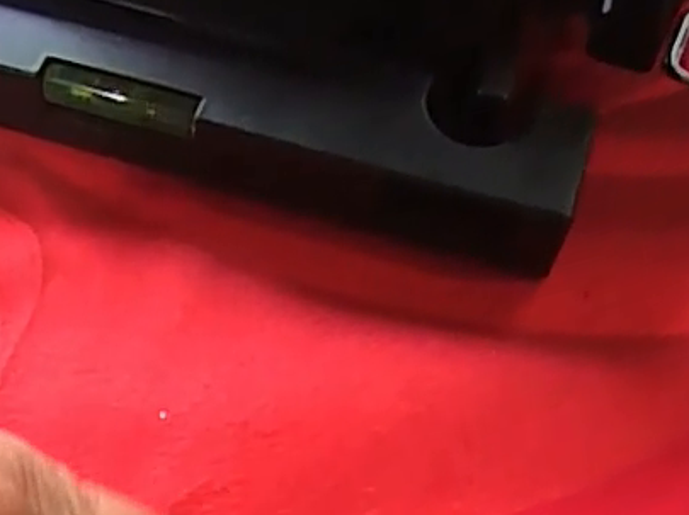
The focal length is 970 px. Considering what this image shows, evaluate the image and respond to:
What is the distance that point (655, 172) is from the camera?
228 millimetres

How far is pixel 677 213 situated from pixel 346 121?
0.08 metres

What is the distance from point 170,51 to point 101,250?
1.83 inches

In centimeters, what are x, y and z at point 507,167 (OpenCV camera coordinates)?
(3.3, -1.8, 20.1)

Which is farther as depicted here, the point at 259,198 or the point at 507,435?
the point at 259,198

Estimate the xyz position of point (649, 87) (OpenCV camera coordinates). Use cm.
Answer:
(7.2, -4.1, 24.0)

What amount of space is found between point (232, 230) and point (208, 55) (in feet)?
0.13

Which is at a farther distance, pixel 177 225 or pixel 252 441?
pixel 177 225

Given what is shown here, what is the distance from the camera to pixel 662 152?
0.757 ft

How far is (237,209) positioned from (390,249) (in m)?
0.04

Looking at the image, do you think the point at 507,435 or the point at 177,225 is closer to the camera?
the point at 507,435

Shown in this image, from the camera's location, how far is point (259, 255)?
20.9cm

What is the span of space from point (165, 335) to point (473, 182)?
7.0 centimetres

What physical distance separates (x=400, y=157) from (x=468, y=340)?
0.04 metres

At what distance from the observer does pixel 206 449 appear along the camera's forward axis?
0.18m

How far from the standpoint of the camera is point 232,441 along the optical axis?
0.602ft

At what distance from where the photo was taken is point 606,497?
0.19m

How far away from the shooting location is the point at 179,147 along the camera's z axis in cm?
21.3

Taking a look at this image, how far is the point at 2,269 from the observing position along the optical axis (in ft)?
0.67

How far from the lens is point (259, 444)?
0.18 m

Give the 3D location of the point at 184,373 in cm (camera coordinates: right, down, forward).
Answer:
(-3.2, 2.3, 19.2)
